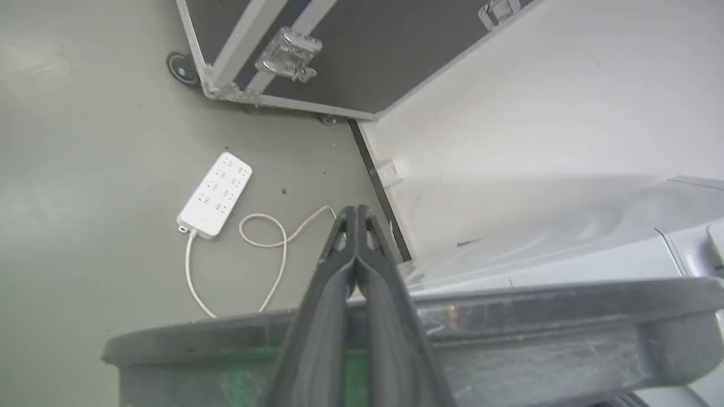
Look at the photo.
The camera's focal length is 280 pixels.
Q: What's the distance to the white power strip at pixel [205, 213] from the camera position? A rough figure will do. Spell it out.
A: sixty-eight centimetres
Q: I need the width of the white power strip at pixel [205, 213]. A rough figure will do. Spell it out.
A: ten centimetres
